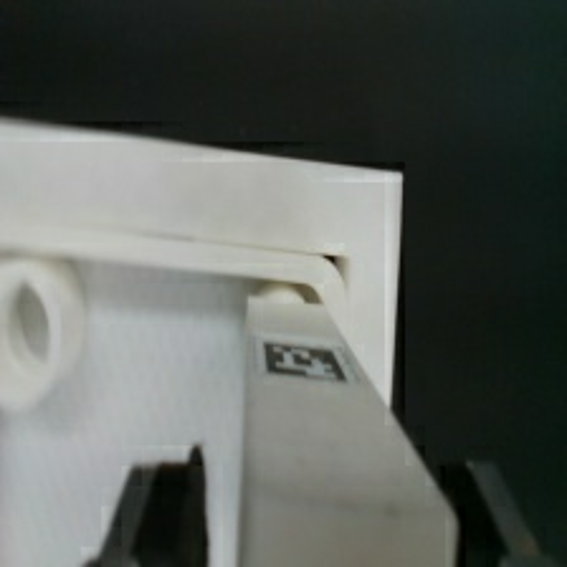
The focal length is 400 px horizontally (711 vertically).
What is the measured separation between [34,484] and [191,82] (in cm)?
12.6

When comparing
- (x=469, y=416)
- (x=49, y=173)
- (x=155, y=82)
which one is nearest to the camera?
(x=49, y=173)

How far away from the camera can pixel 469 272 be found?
0.641ft

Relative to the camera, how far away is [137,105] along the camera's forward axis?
17.8 centimetres

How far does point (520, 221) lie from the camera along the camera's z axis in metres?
0.20

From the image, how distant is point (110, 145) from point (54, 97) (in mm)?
42

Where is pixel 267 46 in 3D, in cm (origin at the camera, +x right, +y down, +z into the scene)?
(-0.9, -5.9, 18.1)

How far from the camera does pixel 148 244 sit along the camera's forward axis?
0.515 ft

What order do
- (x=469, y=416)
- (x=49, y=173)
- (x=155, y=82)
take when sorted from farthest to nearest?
(x=469, y=416)
(x=155, y=82)
(x=49, y=173)

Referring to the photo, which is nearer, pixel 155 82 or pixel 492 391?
pixel 155 82

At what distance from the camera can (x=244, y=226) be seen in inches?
6.29

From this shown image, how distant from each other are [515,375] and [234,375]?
0.14 metres

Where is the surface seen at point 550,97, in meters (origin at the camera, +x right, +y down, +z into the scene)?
(0.127, -0.049, 0.194)

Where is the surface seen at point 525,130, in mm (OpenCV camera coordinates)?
(115, -40, 194)

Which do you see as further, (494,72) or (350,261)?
(494,72)

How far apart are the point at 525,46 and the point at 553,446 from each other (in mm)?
114

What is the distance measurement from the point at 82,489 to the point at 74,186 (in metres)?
0.08

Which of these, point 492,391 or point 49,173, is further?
point 492,391

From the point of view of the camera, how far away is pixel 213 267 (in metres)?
0.16

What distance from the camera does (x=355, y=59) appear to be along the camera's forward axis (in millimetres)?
185

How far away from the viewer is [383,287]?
0.539 ft

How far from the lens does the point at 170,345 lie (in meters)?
0.19

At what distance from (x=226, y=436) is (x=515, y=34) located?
0.572 ft
